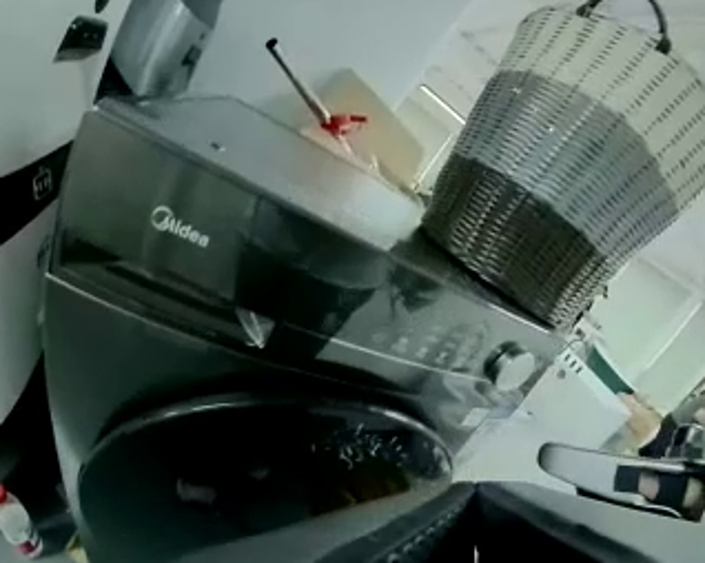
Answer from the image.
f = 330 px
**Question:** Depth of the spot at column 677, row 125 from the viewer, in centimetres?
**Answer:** The spot at column 677, row 125 appears at a camera distance of 28.7 cm.

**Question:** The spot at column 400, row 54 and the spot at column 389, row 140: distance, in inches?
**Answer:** The segment joining the spot at column 400, row 54 and the spot at column 389, row 140 has a length of 17.7 in.

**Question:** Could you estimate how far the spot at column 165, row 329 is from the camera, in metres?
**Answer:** Measured from the camera, the spot at column 165, row 329 is 0.285 m away.

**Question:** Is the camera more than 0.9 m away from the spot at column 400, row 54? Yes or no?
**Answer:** yes

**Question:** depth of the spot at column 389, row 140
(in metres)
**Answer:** The spot at column 389, row 140 lies at roughly 1.566 m from the camera.

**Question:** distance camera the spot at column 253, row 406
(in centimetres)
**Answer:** From the lens, the spot at column 253, row 406 is about 30.8 cm away.

